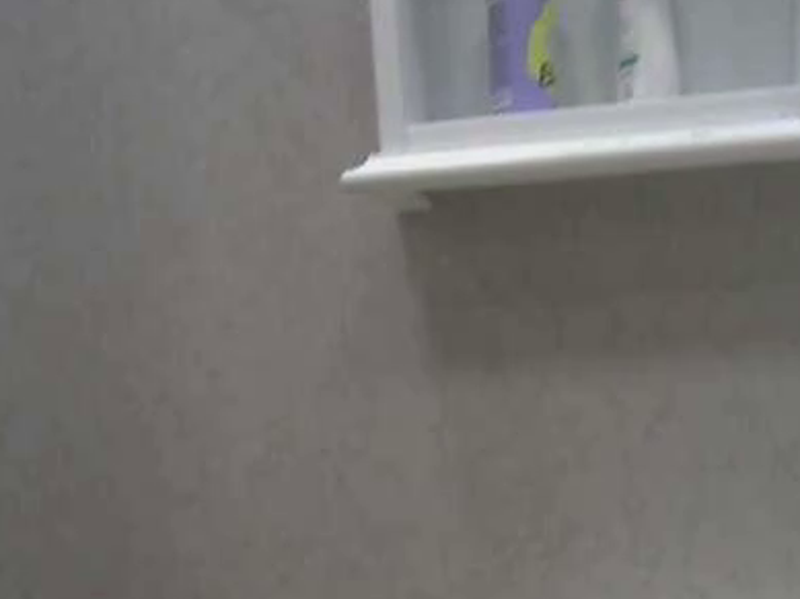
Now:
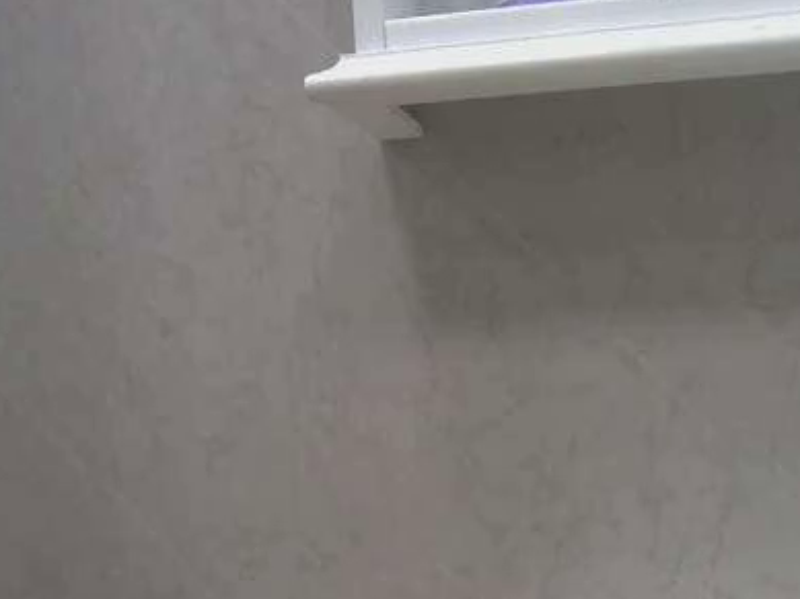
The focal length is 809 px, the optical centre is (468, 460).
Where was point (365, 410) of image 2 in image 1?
[385, 439]
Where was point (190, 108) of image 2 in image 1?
[234, 186]
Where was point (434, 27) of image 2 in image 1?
[446, 131]
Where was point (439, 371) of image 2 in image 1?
[448, 405]
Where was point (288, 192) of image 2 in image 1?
[319, 256]
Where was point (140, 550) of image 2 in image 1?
[189, 564]
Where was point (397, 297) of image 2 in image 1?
[412, 343]
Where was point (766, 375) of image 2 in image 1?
[724, 404]
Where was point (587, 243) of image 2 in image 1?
[572, 296]
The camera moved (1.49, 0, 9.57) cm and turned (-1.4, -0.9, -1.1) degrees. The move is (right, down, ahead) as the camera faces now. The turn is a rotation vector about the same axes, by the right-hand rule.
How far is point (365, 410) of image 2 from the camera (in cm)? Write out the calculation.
Match in image 1: (385, 439)
Lens distortion: small
Corrected for the turn = (385, 439) rotated by (1.4, 0.9, 1.1) degrees = (398, 418)
Parallax in x = 398 - 365 = 33 px
Pixels from centre = 398 - 468 = -70 px
Depth = (focal length * move right - pixels from centre * move ahead) / parallax = (809 * 1.49 - (-70) * 9.57) / 33 = (1205.41 - (-669.9)) / 33 = 1875.31 / 33 = 56.8 cm
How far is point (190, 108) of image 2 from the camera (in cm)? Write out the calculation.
Match in image 1: (234, 186)
Lens distortion: small
Corrected for the turn = (234, 186) rotated by (1.4, 0.9, 1.1) degrees = (251, 161)
Parallax in x = 251 - 190 = 61 px
Pixels from centre = 251 - 468 = -217 px
Depth = (focal length * move right - pixels from centre * move ahead) / parallax = (809 * 1.49 - (-217) * 9.57) / 61 = (1205.41 - (-2076.69)) / 61 = 3282.1 / 61 = 53.8 cm
